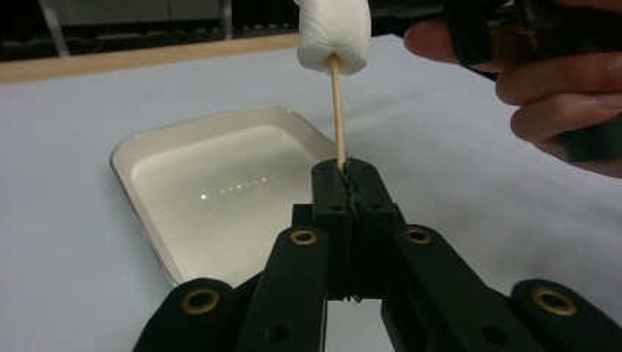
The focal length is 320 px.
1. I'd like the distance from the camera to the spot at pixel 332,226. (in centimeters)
~8 cm.
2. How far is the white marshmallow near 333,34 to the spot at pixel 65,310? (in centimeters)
~18 cm.
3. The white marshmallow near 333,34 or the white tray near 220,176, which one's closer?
The white marshmallow.
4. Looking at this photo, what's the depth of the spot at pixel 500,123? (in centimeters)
~38 cm.
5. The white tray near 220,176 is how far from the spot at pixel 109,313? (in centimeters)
~11 cm.
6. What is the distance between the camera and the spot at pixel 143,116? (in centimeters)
~28 cm.
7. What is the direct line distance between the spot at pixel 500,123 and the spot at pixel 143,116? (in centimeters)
~39 cm.
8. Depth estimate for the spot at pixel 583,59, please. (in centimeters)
~13 cm.
